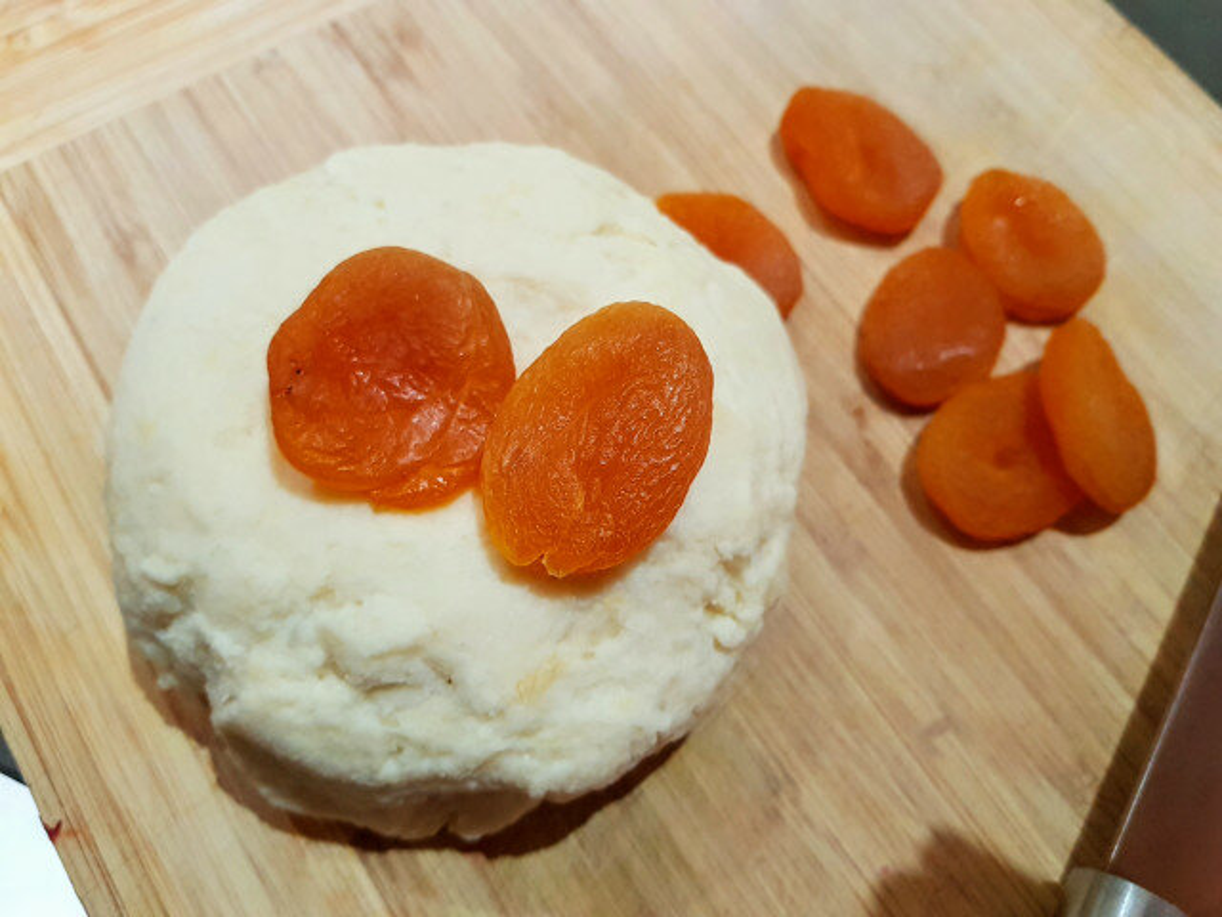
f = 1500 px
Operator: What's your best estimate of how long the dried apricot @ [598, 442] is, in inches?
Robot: about 1.7 in
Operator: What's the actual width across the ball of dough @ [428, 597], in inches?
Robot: about 4.4 in
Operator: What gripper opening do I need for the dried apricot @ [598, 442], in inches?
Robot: about 1.2 in
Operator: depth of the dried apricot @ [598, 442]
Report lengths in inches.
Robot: about 8.6 in
